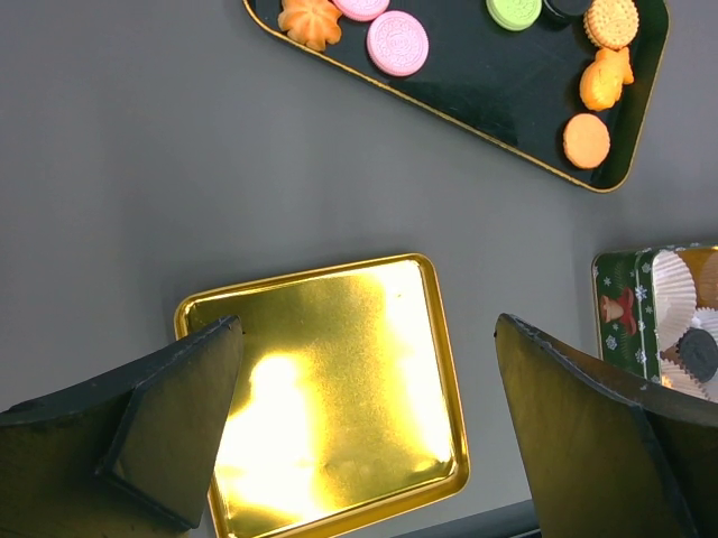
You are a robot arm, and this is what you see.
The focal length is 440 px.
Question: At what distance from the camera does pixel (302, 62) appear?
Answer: Close to 30 centimeters.

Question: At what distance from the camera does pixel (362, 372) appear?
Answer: Close to 31 centimeters.

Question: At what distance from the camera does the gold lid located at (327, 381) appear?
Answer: Close to 30 centimeters.

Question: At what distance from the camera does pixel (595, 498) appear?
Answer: Close to 8 centimeters.

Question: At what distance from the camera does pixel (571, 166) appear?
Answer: Close to 35 centimeters.

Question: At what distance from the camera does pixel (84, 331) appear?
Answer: Close to 26 centimeters.

